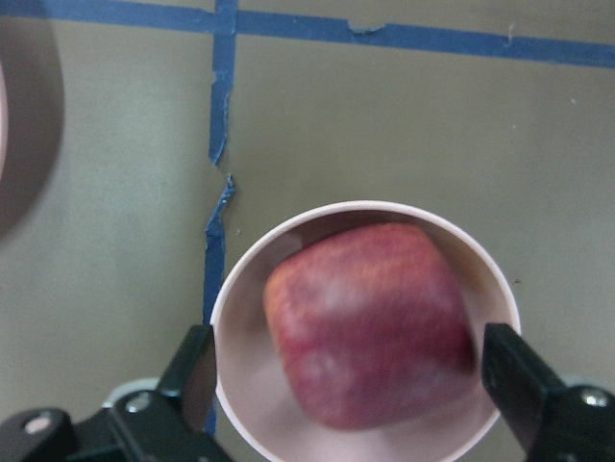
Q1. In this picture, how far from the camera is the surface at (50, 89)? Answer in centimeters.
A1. 20.4

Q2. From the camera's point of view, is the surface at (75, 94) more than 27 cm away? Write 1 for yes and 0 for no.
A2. 0

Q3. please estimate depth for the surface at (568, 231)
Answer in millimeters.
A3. 215

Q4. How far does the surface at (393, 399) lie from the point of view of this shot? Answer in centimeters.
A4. 15.6

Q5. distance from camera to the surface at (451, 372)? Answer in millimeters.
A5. 155

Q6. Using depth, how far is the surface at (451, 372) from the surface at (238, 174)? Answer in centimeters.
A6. 12.6

